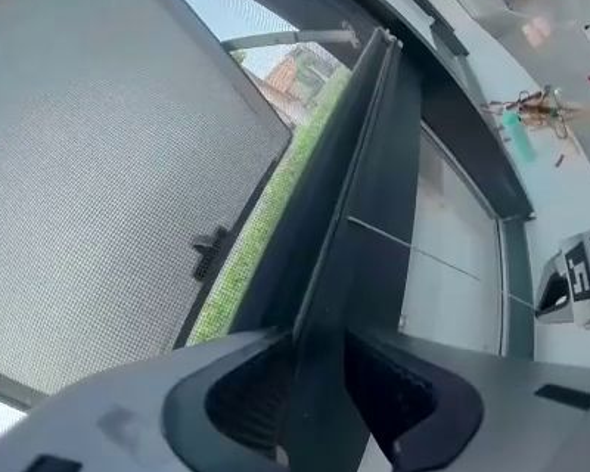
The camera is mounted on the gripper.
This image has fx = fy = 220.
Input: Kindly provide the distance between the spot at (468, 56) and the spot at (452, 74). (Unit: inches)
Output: 73.2in.
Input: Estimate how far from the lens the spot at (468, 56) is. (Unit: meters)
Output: 1.212m.
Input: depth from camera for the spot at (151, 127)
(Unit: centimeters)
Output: 36.6cm.
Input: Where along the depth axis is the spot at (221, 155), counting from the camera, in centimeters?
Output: 47.0cm.
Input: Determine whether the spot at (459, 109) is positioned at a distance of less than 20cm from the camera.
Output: Nope.
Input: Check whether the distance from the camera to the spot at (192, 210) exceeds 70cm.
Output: Nope.
